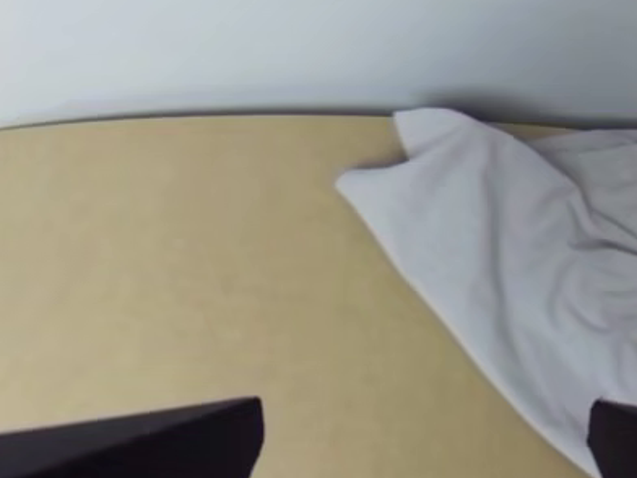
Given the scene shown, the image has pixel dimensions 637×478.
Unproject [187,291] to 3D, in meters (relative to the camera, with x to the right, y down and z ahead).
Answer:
(-0.083, 0.032, 0.349)

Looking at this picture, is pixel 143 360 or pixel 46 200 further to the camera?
pixel 46 200

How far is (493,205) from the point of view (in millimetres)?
365

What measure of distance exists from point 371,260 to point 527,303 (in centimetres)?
10.4

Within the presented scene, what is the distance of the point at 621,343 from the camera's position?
32.6cm

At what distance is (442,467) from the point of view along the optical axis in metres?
0.30

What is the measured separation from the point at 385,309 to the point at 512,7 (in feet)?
0.71

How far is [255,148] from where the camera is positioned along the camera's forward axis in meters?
0.40

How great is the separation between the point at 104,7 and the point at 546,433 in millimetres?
386

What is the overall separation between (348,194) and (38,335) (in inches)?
9.04

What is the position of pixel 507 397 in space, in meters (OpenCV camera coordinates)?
(0.112, 0.096, 0.314)

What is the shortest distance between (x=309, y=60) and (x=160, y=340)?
8.39 inches

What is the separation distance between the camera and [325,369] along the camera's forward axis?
32.6 centimetres

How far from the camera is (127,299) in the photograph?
0.35 metres

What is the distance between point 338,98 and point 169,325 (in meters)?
0.21

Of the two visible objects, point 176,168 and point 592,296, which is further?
point 176,168

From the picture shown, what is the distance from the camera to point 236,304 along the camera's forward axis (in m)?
0.34

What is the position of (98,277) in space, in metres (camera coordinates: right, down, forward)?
(-0.148, 0.023, 0.355)

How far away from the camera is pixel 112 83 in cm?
39.5

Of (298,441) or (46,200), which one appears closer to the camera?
(298,441)

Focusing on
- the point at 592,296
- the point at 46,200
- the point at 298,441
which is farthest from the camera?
the point at 46,200

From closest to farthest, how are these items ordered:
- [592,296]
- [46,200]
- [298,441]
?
[298,441], [592,296], [46,200]

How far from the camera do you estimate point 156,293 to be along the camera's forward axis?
349 millimetres
